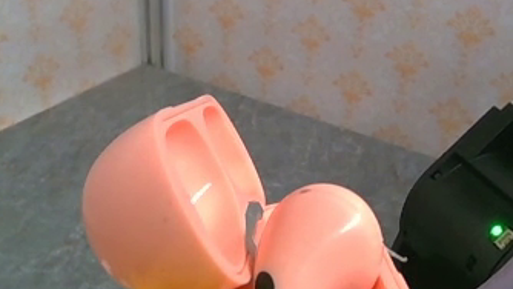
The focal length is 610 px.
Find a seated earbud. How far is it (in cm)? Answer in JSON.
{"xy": [321, 245], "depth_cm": 6.8}
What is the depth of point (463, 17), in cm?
73.9
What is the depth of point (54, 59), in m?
0.815
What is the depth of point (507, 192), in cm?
21.1
